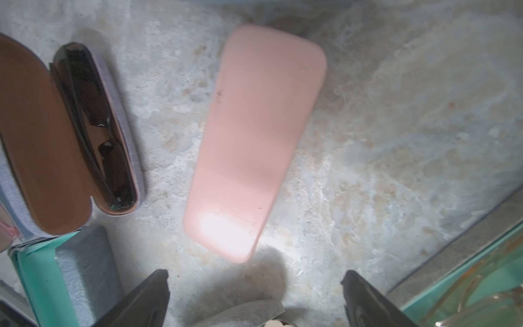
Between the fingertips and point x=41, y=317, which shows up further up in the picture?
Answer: In the picture, the fingertips appear further up.
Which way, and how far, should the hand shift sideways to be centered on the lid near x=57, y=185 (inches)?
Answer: About 7.2 inches to the left.
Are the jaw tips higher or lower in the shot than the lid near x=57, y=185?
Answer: The jaw tips are lower in the shot.
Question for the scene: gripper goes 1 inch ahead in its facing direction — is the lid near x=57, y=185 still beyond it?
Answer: Yes.
